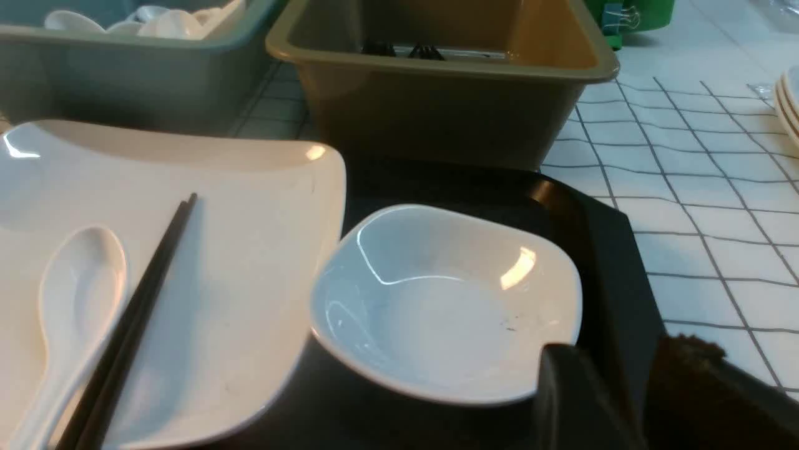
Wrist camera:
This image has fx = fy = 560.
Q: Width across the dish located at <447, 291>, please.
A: ~5.1 in
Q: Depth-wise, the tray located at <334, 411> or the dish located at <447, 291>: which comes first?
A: the tray
